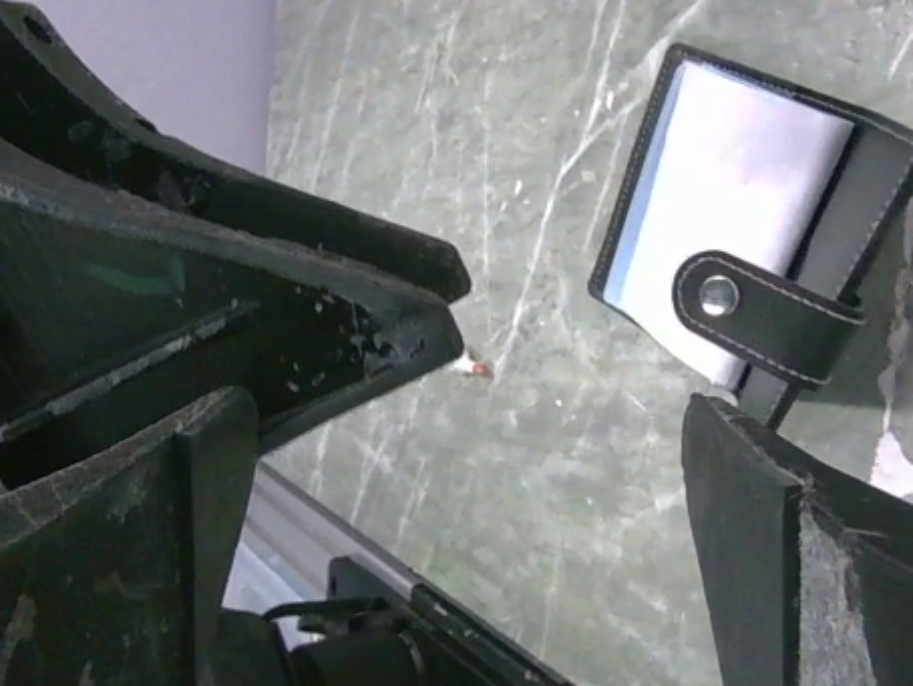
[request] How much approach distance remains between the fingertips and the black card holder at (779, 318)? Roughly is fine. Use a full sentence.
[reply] In the gripper's forward direction, the gap from the tips to the black card holder at (779, 318) measures 5 cm.
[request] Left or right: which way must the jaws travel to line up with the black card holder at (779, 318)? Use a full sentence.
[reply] The side of the gripper that the black card holder at (779, 318) is on is the right.
